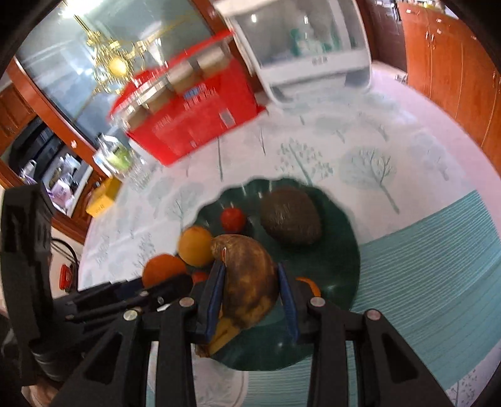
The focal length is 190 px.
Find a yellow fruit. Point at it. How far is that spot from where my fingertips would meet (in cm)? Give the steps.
Where the fingertips would meet: pixel (252, 268), depth ≈ 12.9 cm
Yellow fruit: pixel (193, 245), depth ≈ 22.5 cm
Ahead = object depth − fingertip depth = 22.5 − 12.9 = 9.6 cm
Right of the fingertips ≈ -7.1 cm
Down from the fingertips ≈ 0.0 cm
Total distance = √(ahead² + right² + down²) = √(9.6² + (-7.1)² + 0.0²) = 11.9 cm
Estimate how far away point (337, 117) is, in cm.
30.7
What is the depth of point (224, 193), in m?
0.282
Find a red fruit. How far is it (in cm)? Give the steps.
Position in the image: (234, 221)
Edges: (220, 220), (246, 220)
Size in pixels = 246 − 220 = 26 px
Real size ≈ 3.5 cm
Distance = focal length × real size / size in pixels = 190 × 3.5 / 26 = 25.6 cm
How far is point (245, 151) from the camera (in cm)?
35.6
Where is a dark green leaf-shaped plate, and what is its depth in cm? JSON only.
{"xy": [331, 262], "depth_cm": 18.3}
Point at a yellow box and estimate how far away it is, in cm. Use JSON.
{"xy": [103, 197], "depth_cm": 50.9}
